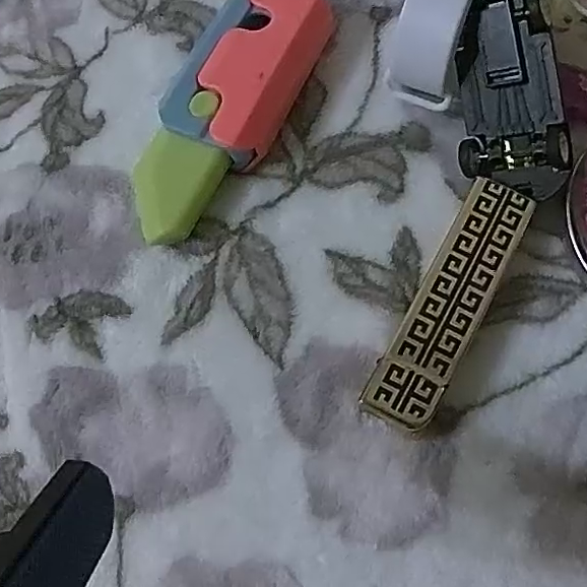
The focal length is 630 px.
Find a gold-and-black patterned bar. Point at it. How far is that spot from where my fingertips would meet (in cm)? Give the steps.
Where the fingertips would meet: pixel (371, 452), depth ≈ 13.1 cm
Gold-and-black patterned bar: pixel (405, 390), depth ≈ 17.3 cm
Forward = object depth - fingertip depth = 17.3 - 13.1 = 4.2 cm
Right of the fingertips ≈ 1.0 cm
Down from the fingertips ≈ -0.7 cm
Total distance = sqrt(forward^2 + right^2 + down^2) = sqrt(4.2^2 + 1.0^2 + (-0.7)^2) = 4.4 cm
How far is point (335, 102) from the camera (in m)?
0.216
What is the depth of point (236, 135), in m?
0.190
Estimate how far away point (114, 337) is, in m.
0.190
